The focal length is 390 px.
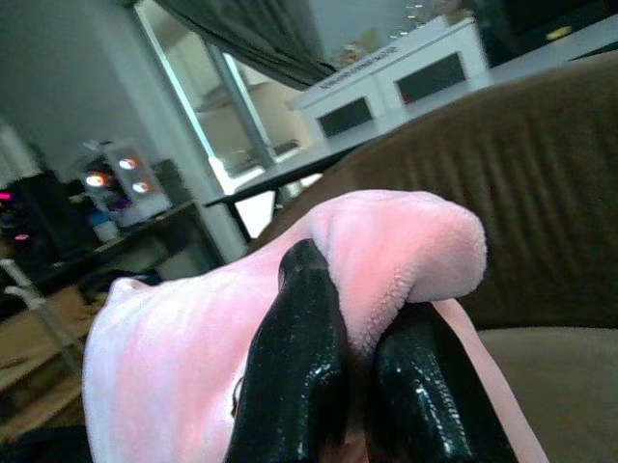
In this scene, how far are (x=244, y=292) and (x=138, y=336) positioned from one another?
0.05 metres

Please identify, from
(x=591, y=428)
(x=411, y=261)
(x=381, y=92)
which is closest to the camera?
(x=411, y=261)

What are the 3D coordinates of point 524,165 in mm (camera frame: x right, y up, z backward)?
(303, 94, -557)

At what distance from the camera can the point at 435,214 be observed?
0.215 ft

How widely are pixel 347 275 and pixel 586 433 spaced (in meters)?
0.48

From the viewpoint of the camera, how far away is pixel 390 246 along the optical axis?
6.4 centimetres

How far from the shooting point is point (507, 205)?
0.57 metres

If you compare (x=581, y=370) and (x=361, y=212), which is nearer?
(x=361, y=212)

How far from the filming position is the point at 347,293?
2.55 inches

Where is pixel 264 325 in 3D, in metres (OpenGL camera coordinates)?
(-0.008, -0.016, -0.065)

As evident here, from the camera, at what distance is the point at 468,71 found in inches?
48.96

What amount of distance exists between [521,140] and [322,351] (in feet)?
1.99

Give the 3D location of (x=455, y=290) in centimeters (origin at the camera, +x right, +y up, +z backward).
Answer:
(2.4, -1.0, -6.7)

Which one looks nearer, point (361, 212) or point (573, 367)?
point (361, 212)

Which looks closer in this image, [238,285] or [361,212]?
[361,212]

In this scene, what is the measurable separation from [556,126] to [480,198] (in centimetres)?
13.6

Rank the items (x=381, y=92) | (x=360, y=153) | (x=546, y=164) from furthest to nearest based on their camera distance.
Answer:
(x=381, y=92) > (x=360, y=153) > (x=546, y=164)

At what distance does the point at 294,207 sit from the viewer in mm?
724

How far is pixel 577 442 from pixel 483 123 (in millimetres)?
431

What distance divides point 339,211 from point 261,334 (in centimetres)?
3.1

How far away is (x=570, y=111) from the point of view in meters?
0.52

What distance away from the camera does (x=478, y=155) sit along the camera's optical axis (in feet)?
1.97

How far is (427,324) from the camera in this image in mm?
64
